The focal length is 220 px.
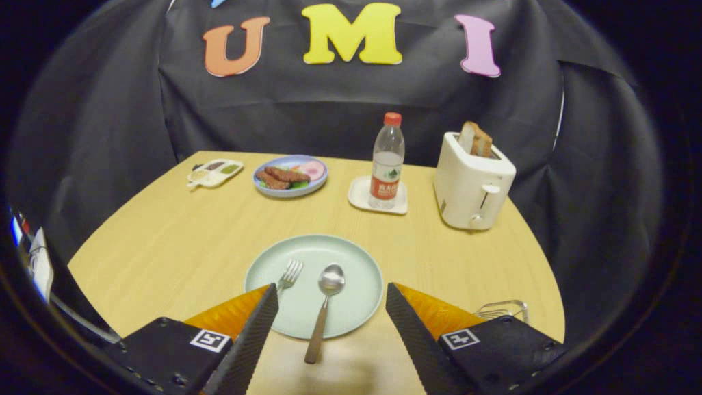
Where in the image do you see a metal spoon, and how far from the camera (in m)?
[323, 309], 0.274 m

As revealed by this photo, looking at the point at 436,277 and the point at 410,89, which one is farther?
the point at 410,89

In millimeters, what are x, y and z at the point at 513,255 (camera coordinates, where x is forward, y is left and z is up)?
(354, -346, -142)

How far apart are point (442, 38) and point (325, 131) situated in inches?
23.55

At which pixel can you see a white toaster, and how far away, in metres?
(471, 189), 0.372 metres

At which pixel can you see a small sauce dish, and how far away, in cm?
(215,172), 59.6 cm

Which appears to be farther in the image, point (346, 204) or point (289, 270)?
point (346, 204)

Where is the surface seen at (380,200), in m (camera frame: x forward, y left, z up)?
(0.482, -0.065, -0.007)

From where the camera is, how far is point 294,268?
0.34 metres

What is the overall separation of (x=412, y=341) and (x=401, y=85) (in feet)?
2.50

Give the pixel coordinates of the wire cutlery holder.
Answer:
(503, 309)

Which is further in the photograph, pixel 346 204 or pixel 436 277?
pixel 346 204

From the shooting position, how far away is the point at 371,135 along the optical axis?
75.1 cm

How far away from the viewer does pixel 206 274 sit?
306 millimetres

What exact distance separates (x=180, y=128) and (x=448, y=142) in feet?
3.58

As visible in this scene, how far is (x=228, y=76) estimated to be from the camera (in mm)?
637

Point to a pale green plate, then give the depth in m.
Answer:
(349,261), 0.358 m

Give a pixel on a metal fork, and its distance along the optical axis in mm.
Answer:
[290,274], 328 mm

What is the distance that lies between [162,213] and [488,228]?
797mm

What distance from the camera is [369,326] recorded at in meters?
0.26

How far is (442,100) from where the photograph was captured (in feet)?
2.10

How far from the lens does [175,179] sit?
56.4 centimetres

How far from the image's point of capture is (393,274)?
34.6 centimetres
